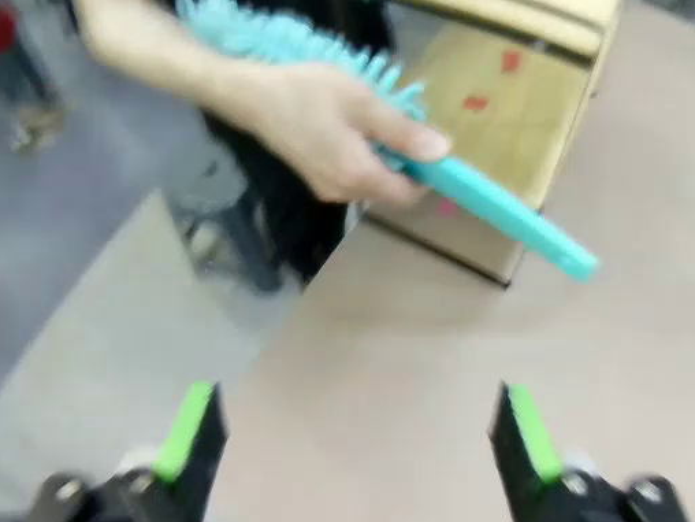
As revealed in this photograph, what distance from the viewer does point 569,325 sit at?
53.4 centimetres

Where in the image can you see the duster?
(308, 43)

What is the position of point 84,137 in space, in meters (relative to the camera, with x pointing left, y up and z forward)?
(1.165, 0.537, 1.938)

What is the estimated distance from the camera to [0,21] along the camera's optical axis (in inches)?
61.57

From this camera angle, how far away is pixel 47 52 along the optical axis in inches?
92.56

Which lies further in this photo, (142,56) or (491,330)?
(491,330)

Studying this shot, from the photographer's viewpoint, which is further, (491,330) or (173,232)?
(173,232)

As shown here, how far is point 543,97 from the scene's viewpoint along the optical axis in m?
0.494

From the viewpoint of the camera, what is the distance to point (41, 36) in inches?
97.51

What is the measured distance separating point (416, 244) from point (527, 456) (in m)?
0.505

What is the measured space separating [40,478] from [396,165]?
172.5 centimetres

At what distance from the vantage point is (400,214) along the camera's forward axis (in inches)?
24.69

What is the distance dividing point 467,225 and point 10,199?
2.057 meters

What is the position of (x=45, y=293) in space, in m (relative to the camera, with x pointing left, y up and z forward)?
(1.126, -0.128, 1.619)

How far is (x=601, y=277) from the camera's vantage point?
1.830ft

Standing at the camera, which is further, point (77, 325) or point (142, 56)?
point (77, 325)

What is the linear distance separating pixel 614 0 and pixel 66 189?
6.667ft

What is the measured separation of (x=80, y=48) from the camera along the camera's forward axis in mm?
2306
